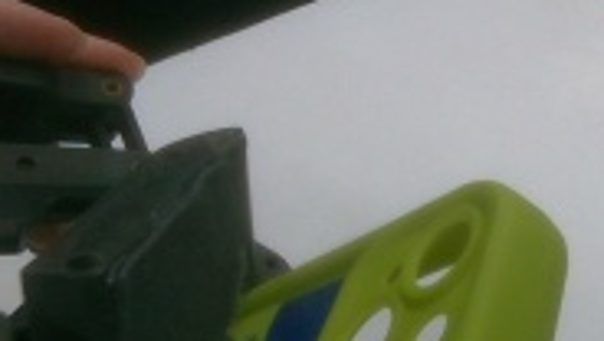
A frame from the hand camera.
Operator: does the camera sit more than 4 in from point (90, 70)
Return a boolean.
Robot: true
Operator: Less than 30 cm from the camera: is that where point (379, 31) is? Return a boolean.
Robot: false
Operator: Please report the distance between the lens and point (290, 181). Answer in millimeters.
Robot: The depth is 376 mm.
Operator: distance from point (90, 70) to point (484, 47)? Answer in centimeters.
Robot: roughly 31.4 cm
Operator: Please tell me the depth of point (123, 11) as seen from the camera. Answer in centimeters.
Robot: It's 95.2 cm away.
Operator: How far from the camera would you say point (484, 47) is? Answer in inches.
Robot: It's 17.3 in away.
